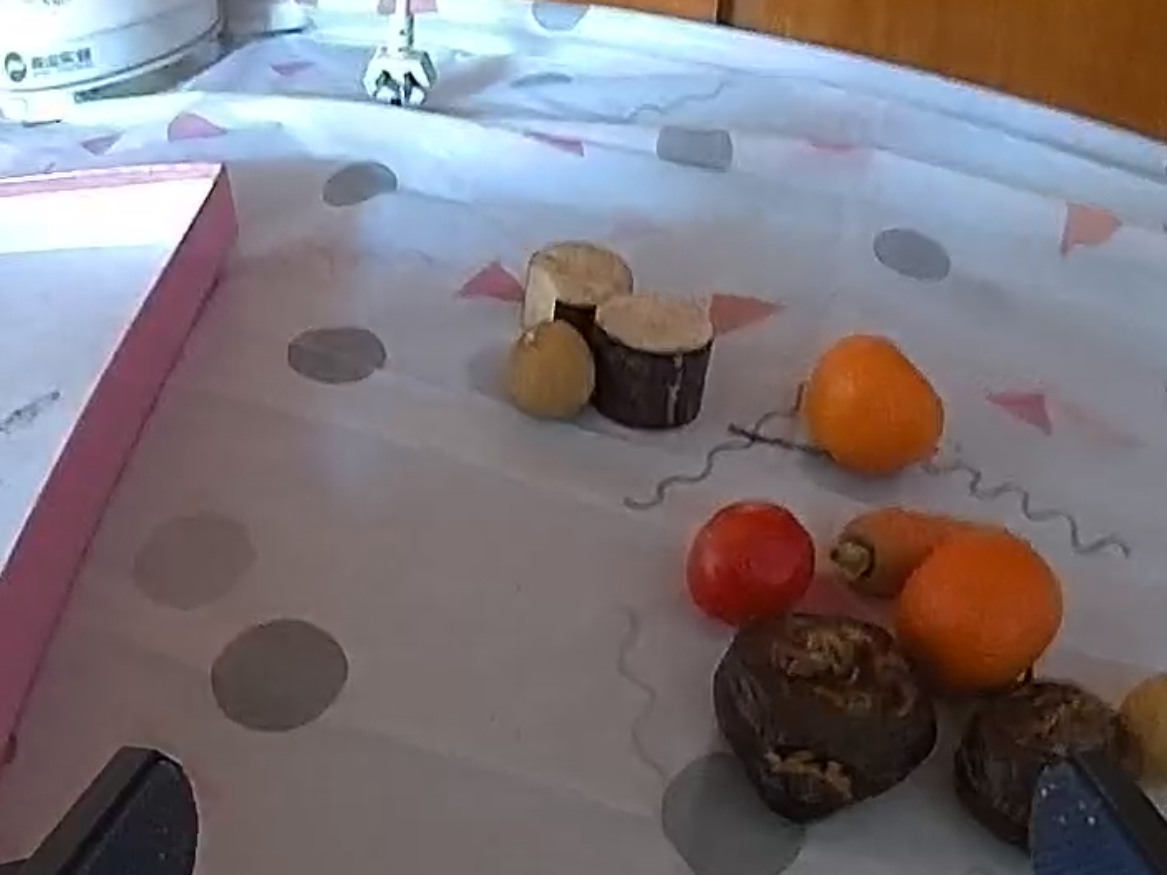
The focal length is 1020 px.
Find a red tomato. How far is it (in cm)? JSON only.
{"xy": [751, 560], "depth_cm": 22.8}
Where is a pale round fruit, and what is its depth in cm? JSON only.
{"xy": [552, 370], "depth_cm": 28.0}
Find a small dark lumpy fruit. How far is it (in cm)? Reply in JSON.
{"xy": [1033, 731], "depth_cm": 19.2}
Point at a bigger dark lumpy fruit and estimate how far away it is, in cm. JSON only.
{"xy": [826, 715], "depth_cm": 19.2}
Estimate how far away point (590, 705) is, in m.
0.215
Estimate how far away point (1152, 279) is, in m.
0.354
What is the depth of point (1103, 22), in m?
0.426
